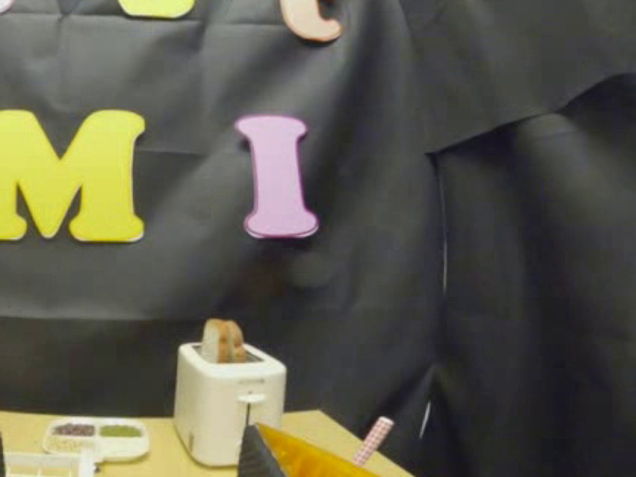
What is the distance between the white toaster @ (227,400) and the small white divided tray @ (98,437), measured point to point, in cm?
about 21.8 centimetres
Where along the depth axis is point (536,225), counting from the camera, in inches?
about 34.5 inches
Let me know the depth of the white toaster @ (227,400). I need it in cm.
about 57.8 centimetres
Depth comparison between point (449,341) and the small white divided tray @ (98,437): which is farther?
point (449,341)
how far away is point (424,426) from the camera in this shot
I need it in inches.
about 43.1 inches
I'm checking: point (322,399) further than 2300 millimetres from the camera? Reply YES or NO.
NO
